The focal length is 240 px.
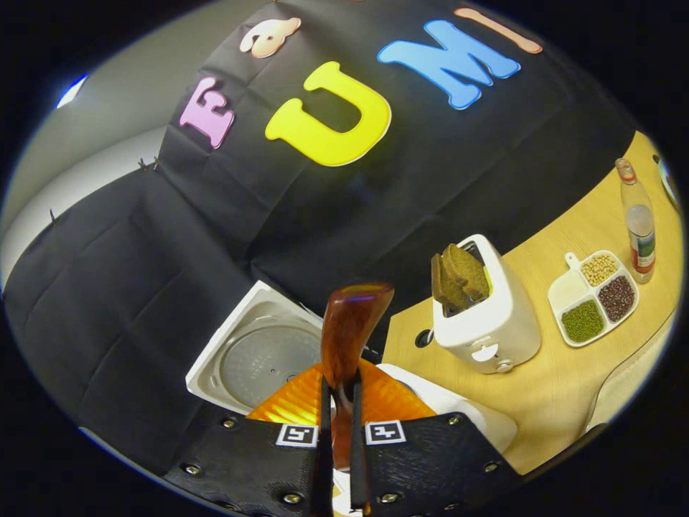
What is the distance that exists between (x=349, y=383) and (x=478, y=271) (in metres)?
0.274

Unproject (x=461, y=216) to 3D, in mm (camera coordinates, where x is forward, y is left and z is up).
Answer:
(556, -315, 128)

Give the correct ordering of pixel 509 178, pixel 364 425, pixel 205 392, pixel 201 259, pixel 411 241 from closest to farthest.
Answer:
pixel 364 425, pixel 205 392, pixel 509 178, pixel 411 241, pixel 201 259

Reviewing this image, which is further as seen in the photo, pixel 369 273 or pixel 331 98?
pixel 369 273

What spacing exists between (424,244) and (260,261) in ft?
1.980

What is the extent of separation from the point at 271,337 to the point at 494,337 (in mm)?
286

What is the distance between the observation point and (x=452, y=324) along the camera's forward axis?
0.907 ft

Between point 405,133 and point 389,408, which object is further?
point 405,133

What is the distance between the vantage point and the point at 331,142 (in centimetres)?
54.7

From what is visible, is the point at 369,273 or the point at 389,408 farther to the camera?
the point at 369,273

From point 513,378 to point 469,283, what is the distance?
218mm

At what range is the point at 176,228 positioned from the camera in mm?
792

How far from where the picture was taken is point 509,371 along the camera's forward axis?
0.888 ft

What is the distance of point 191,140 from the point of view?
0.656 metres

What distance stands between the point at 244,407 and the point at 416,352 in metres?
0.409

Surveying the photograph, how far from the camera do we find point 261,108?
53.4cm

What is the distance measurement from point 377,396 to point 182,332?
2.949 feet

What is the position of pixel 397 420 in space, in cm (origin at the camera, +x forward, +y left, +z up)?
(6.5, -2.1, -6.8)

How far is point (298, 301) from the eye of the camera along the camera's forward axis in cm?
90.0

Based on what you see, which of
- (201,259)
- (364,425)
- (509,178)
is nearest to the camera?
(364,425)

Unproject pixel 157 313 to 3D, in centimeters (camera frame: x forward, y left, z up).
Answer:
(64.8, 71.8, -23.7)

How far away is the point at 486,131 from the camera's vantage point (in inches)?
15.49

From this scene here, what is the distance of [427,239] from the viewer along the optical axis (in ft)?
2.082
